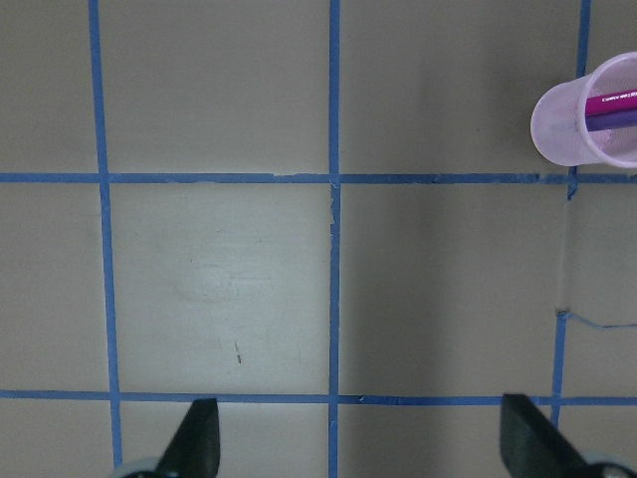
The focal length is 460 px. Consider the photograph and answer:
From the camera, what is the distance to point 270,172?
477 mm

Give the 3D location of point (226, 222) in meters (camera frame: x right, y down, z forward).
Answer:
(-0.099, -0.019, 0.484)

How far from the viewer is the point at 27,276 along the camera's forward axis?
496 millimetres

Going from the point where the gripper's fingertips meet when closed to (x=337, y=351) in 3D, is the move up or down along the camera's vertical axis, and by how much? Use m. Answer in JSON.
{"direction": "down", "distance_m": 0.062}

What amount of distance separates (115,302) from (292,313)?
0.190 meters

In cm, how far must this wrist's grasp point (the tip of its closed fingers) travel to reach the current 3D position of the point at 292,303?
33.7

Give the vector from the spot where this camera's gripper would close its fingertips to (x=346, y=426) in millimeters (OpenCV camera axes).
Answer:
(16, 148, 349)

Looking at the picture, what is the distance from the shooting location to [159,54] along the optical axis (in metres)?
0.464

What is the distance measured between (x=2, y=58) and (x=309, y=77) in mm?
314

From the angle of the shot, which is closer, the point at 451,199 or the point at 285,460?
the point at 451,199

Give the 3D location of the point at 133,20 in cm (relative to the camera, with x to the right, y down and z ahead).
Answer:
(-18.7, -22.1, 46.1)

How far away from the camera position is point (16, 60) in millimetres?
468

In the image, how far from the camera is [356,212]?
0.480m

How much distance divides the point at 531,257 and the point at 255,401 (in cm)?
33.5

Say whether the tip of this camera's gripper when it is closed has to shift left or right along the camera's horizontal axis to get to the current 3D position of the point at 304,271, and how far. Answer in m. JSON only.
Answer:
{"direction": "left", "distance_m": 0.031}

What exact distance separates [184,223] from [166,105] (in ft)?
0.400

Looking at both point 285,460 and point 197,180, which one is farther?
point 285,460

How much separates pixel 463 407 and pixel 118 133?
0.467m

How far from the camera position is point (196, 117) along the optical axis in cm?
47.1

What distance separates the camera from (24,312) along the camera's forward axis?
50.1cm

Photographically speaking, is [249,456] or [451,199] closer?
[451,199]

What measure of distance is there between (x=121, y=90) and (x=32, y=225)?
17.3cm

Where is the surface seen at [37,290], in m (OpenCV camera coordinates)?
(-0.307, 0.053, 0.498)

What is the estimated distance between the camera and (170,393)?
20.06 inches

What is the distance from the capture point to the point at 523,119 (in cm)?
46.4
